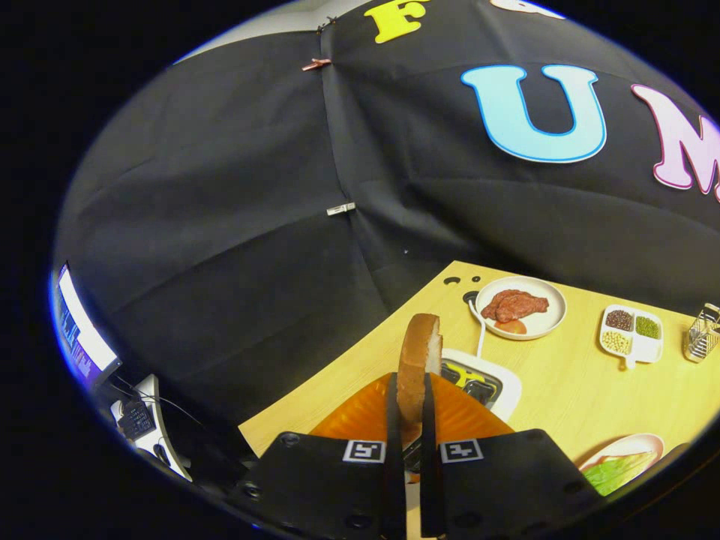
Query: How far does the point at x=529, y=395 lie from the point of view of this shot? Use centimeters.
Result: 25.7
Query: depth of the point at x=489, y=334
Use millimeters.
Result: 409
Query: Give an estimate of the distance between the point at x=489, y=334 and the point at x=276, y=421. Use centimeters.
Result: 44.8
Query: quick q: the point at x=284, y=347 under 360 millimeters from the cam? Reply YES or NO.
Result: NO
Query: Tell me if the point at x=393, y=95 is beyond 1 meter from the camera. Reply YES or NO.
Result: NO
